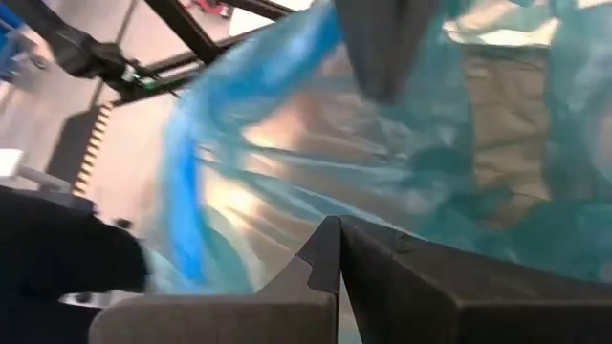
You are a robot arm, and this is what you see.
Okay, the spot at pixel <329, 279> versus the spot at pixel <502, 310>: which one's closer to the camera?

the spot at pixel <502, 310>

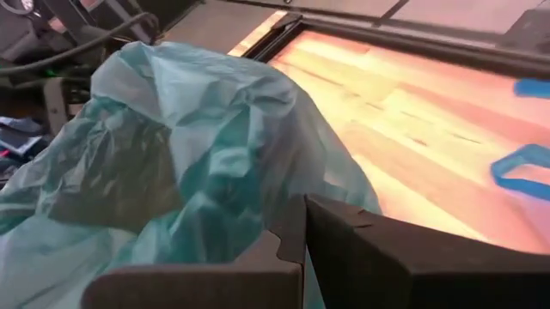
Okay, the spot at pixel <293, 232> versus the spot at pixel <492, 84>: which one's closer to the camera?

the spot at pixel <293, 232>

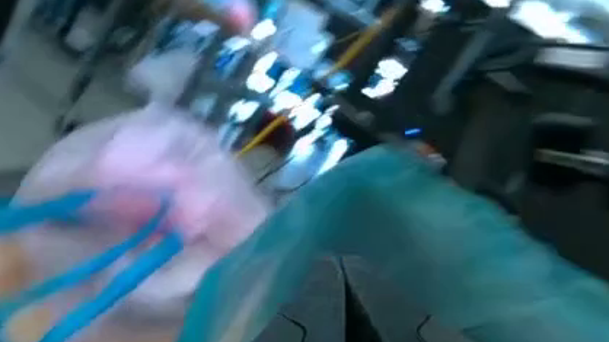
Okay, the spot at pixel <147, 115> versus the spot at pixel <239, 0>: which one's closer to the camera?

the spot at pixel <147, 115>

